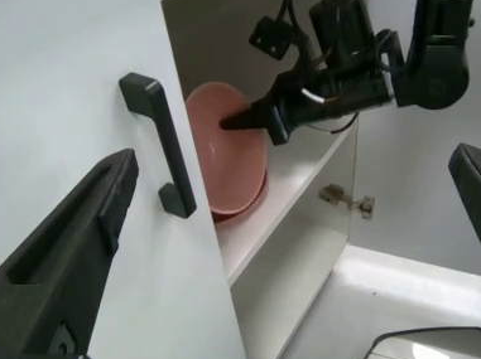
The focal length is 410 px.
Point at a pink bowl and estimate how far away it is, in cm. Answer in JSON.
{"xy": [231, 150], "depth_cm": 49.3}
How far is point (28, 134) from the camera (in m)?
0.189
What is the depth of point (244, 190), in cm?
48.7
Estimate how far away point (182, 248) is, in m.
0.319
